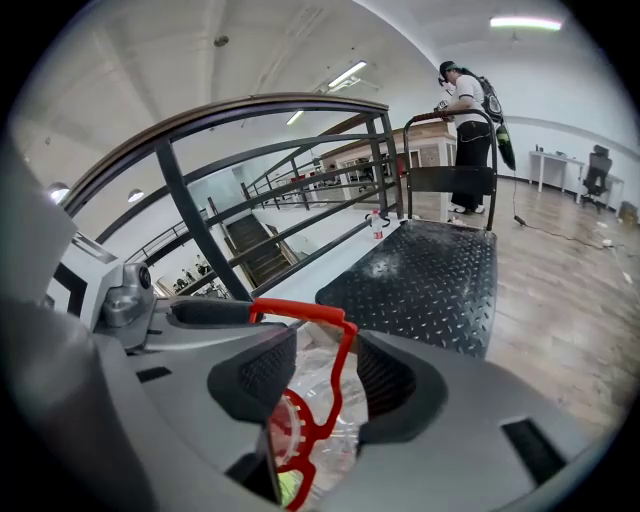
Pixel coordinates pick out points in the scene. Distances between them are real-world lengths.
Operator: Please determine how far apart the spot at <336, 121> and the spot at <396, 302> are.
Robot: 614.5 cm.
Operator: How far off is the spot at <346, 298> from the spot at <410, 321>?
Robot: 23.3 cm.
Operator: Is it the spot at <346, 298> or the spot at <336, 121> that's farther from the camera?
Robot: The spot at <336, 121>.
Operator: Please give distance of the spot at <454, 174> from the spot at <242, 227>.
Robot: 603.9 cm.
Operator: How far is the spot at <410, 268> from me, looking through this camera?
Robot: 57.5 cm.
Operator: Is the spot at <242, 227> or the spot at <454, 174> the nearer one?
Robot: The spot at <454, 174>.
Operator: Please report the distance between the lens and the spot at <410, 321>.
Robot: 39.5 cm.
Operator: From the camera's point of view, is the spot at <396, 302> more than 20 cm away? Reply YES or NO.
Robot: YES.
